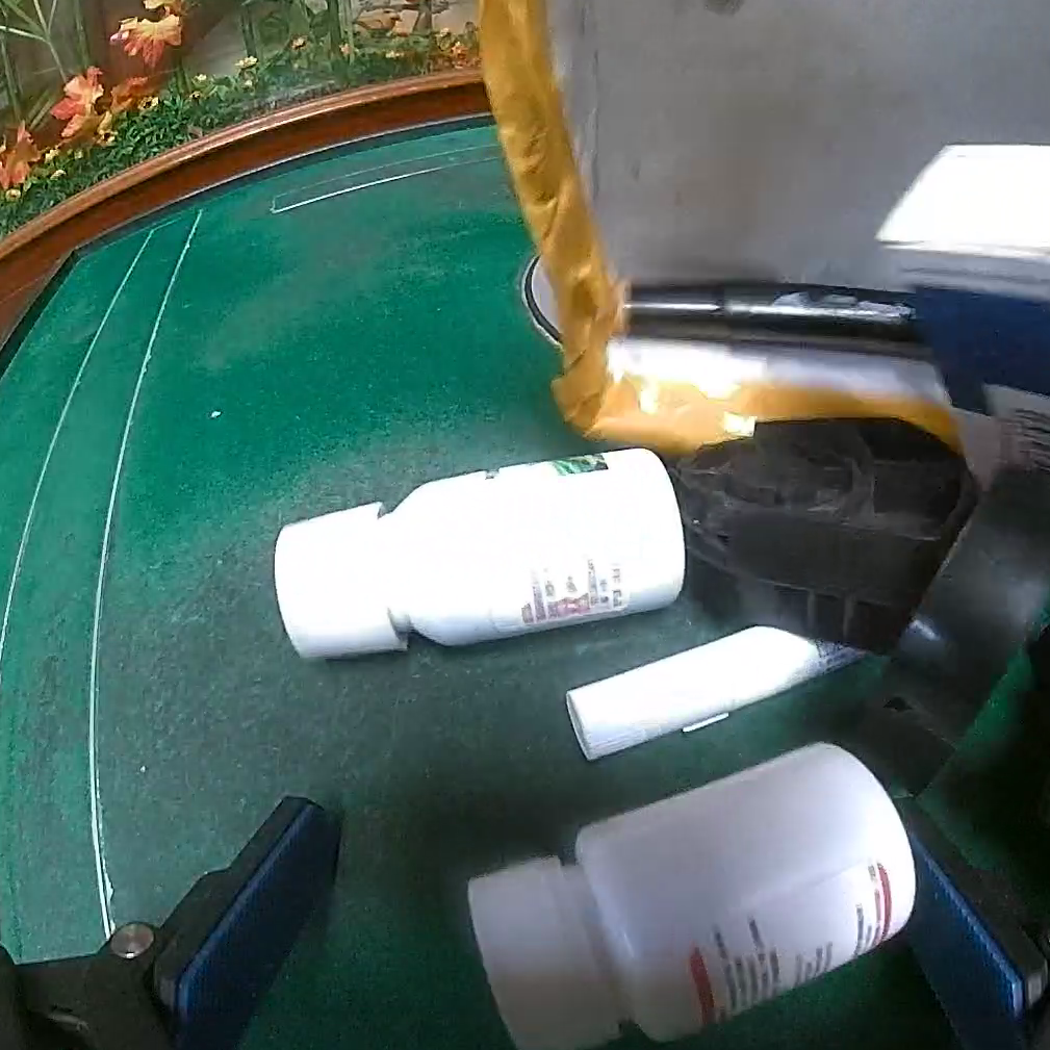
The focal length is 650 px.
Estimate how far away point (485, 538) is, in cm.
11.7
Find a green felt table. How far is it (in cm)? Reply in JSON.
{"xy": [191, 428], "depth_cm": 18.9}
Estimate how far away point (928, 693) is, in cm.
9.2
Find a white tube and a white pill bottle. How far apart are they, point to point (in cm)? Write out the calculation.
White tube: at (691, 690), depth ≈ 12.6 cm
White pill bottle: at (691, 897), depth ≈ 7.9 cm
Offset in the image plane ≈ 2.3 cm
Depth offset = 12.6 − 7.9 = 4.7 cm
Straight-line distance = √(offset in the image plane² + depth offset²) = √(2.3² + 4.7²) = 5.2 cm
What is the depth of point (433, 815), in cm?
11.9
